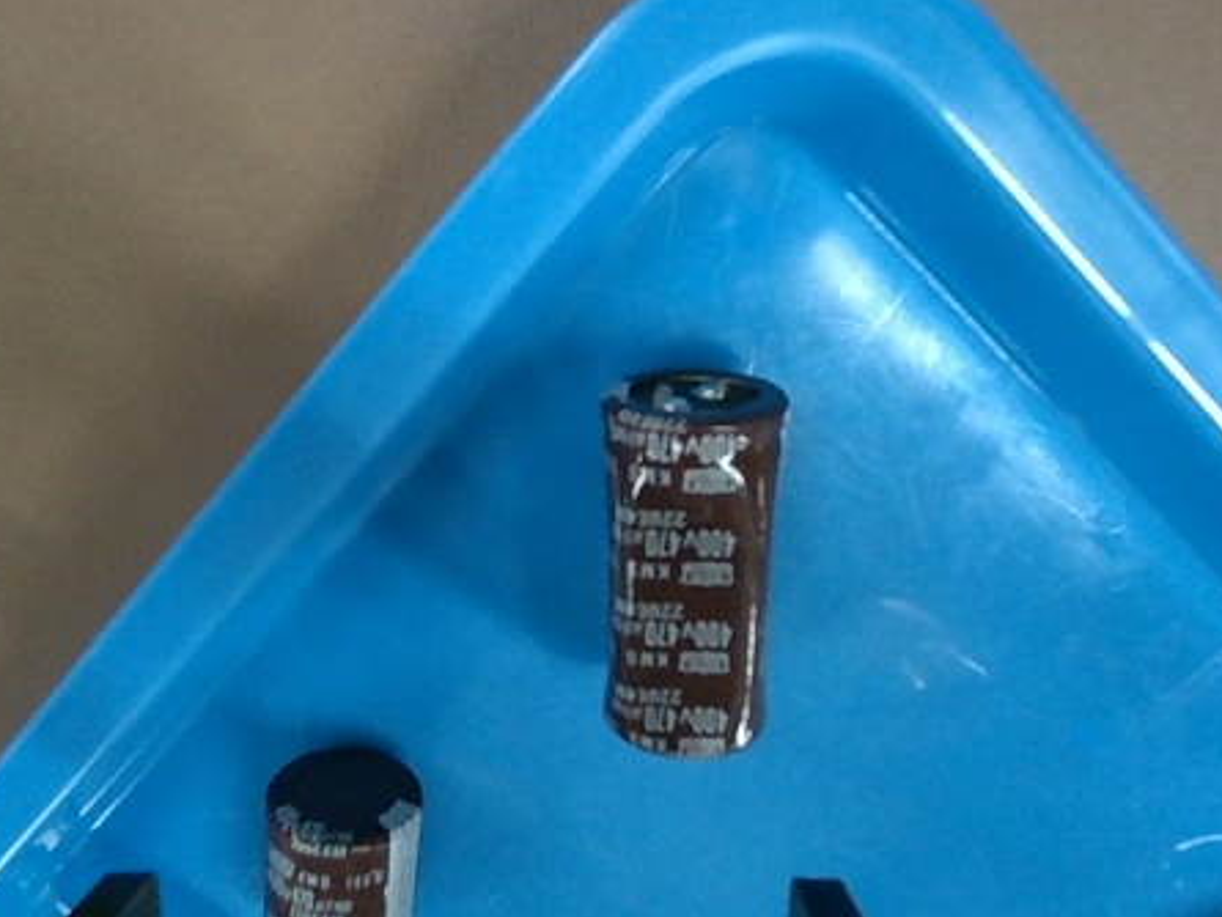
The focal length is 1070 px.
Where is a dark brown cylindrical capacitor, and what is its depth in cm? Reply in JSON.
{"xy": [693, 437], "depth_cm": 15.9}
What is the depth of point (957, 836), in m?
0.225
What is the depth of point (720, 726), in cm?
18.0
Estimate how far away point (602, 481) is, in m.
0.190
